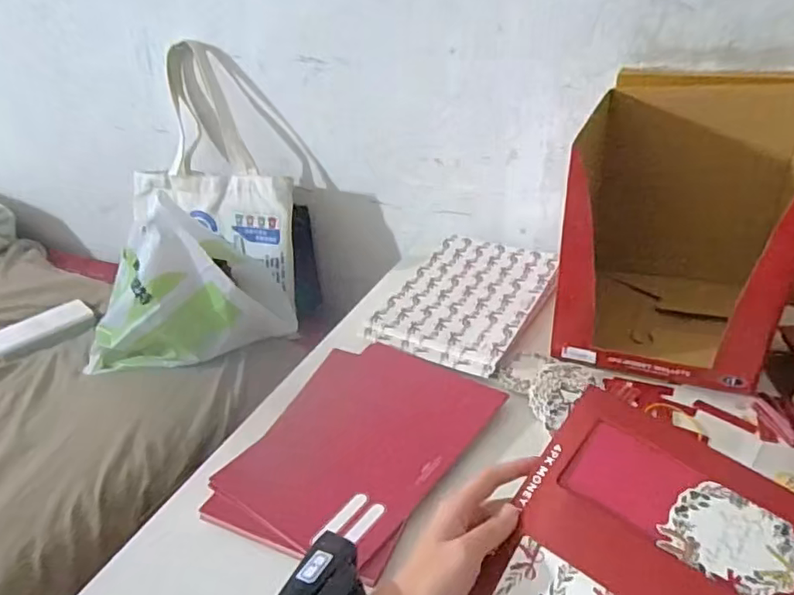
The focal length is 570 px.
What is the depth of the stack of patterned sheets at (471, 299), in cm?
75.1
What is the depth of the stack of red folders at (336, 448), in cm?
56.5
